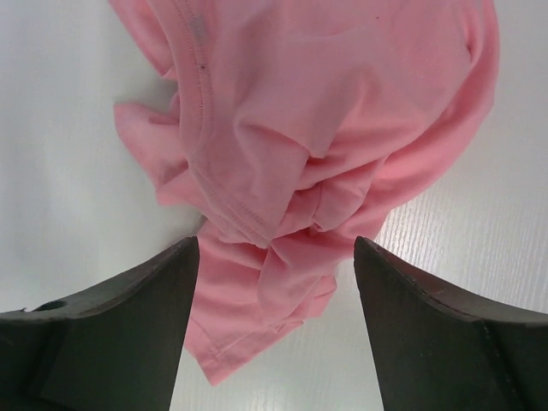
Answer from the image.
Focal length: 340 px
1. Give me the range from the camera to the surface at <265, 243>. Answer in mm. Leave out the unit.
217
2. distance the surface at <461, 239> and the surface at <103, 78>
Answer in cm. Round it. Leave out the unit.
31
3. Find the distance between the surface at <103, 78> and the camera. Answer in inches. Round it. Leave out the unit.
11
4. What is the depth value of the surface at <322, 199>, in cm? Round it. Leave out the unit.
22
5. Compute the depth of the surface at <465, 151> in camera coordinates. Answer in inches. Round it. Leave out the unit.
10
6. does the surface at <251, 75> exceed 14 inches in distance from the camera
no
